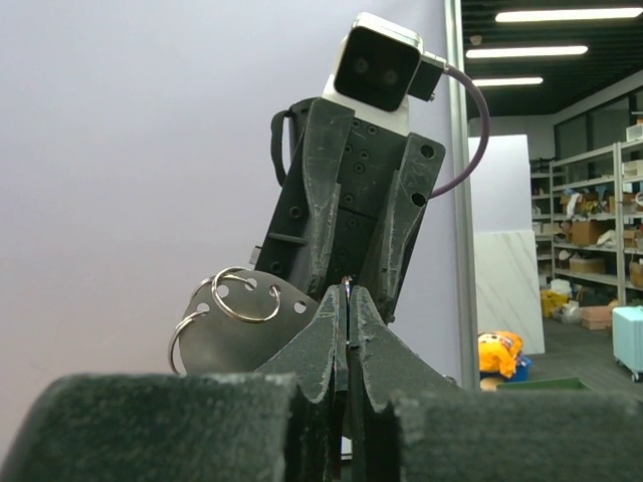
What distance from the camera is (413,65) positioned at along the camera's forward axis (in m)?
0.241

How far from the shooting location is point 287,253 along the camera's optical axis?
225 millimetres

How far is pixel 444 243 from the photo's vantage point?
83.4 centimetres

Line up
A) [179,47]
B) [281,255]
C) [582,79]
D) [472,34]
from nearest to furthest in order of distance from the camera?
1. [281,255]
2. [179,47]
3. [472,34]
4. [582,79]

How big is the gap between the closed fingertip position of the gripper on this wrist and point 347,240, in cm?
8.6

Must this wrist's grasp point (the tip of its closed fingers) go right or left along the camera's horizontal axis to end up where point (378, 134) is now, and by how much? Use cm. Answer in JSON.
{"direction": "right", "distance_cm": 2.3}

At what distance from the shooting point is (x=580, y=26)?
13.306 feet

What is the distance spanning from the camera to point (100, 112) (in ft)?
2.747

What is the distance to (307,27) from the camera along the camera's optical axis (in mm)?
825

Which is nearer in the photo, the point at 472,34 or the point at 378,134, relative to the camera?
the point at 378,134

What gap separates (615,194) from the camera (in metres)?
4.601

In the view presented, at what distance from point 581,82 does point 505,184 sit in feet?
8.355

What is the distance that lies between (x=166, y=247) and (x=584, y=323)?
488.7 cm

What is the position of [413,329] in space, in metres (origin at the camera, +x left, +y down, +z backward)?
(-0.181, 0.175, -0.841)

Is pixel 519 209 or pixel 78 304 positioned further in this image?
pixel 519 209

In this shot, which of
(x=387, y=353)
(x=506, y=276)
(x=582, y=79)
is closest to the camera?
(x=387, y=353)

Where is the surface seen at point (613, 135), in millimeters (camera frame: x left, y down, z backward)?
(-3615, -1314, -5111)

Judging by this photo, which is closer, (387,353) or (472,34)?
(387,353)

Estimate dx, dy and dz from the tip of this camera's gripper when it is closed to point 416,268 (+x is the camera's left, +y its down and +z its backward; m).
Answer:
(-0.177, 0.035, -0.687)

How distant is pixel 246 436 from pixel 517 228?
14.267 ft

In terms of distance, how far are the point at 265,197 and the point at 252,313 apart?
66.2 centimetres

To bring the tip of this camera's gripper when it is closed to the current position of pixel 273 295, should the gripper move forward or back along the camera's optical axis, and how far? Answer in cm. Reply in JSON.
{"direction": "forward", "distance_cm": 5.0}

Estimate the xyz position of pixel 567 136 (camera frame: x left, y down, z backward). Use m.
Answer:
(-3.379, -1.444, -5.731)

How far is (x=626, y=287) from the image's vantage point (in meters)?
4.365

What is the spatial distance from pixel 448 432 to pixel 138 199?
895 millimetres

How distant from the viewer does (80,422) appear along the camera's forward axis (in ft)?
0.106

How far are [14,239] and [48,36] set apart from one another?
0.381 m
